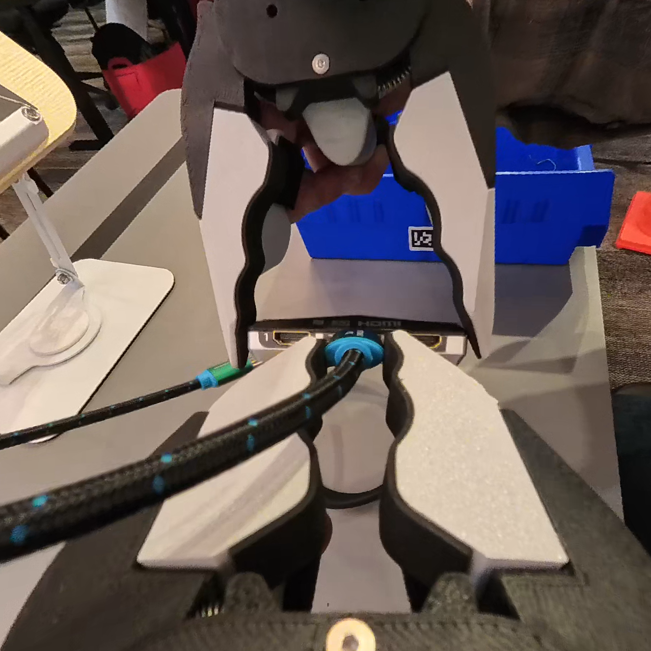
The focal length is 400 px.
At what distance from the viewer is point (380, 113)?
0.599 feet

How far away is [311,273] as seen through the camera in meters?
0.446

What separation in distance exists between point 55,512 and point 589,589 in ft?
0.245

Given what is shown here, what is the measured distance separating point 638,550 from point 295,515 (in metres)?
0.056

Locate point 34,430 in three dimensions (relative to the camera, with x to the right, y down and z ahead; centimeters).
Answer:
(-15.1, 5.7, 21.4)

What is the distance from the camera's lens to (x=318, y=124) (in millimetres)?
175

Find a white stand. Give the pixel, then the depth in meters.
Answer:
(50, 344), 0.433 meters

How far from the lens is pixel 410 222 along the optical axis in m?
0.385

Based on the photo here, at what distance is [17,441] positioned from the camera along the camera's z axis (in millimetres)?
214

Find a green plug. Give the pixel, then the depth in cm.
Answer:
(221,375), 20.3 cm

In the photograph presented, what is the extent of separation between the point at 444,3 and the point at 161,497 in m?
0.166

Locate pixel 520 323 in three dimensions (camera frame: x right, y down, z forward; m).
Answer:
(0.178, 0.001, 0.347)

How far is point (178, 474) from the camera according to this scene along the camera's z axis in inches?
2.39

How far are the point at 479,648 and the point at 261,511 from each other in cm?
3.9

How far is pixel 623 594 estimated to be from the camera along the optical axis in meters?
0.050

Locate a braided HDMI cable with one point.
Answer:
(137,476)

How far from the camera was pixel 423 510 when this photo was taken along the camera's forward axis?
0.212ft

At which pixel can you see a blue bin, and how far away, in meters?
[540,216], 0.344 meters
